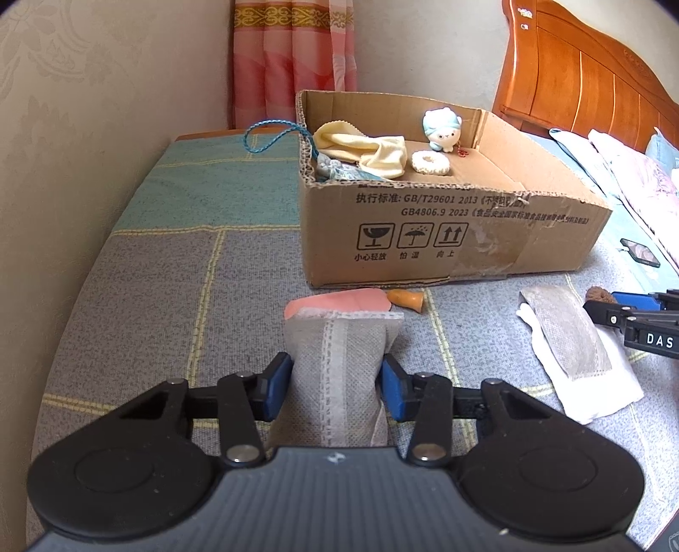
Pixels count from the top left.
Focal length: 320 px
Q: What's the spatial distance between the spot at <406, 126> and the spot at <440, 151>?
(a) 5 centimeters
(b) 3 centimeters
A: (a)
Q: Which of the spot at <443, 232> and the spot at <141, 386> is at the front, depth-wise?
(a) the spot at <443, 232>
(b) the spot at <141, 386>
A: (b)
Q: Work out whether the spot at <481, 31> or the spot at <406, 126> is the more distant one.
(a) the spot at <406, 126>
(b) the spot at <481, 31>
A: (b)
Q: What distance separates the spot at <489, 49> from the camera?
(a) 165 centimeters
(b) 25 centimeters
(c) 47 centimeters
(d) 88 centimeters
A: (d)
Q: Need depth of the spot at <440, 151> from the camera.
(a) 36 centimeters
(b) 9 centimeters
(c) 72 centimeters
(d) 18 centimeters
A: (a)
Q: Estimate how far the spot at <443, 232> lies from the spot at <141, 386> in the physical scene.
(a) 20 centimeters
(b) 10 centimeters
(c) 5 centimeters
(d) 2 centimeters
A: (a)
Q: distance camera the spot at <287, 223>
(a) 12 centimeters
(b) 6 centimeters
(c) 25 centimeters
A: (c)
